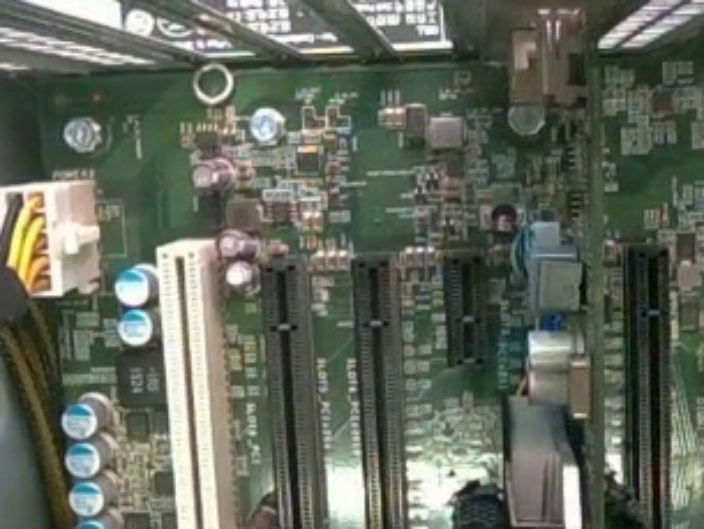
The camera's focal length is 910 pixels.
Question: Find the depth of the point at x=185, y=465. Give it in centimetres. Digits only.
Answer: 21.1

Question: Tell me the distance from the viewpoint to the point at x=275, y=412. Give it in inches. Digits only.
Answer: 8.5

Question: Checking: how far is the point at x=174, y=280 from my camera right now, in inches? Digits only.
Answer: 8.1

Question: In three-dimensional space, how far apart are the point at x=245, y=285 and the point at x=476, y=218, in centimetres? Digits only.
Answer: 5.3

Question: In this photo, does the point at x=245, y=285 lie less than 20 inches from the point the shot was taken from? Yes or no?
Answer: yes

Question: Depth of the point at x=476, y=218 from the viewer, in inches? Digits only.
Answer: 8.1

